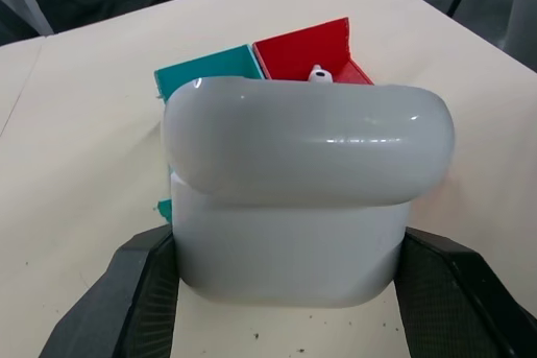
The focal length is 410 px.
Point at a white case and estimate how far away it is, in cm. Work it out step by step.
Location: (306, 206)
Edge pixels: (171, 187), (414, 199)
Size in pixels = √((414 − 171)² + (199 − 187)²) = 243 px
Physical size ≈ 5.0 cm
Depth = focal length × physical size ÷ size in pixels = 410 × 5.0 ÷ 243 = 8.4 cm
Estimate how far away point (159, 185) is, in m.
0.319
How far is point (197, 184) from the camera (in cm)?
7.8
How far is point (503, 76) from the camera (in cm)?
32.6
